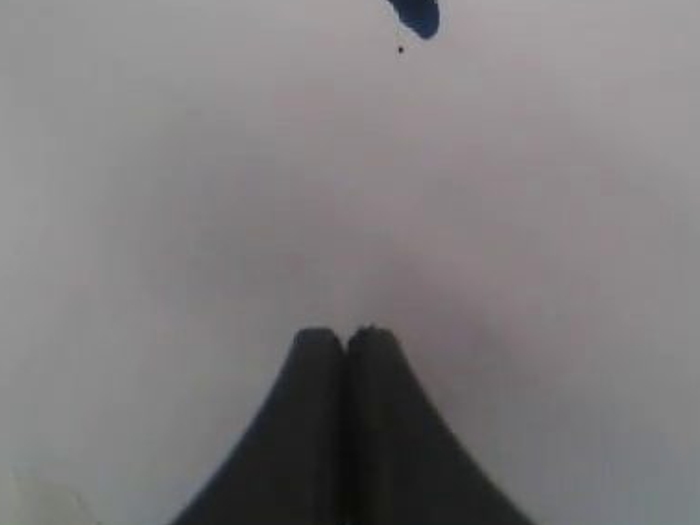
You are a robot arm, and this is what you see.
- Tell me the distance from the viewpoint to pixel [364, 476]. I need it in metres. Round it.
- 0.09 m.
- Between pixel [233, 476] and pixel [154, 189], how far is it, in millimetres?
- 63 mm.
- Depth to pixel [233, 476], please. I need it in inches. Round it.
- 3 in.
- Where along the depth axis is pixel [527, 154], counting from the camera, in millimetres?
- 150 mm.
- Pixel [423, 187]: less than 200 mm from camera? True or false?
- True.
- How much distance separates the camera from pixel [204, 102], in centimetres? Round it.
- 14 cm.
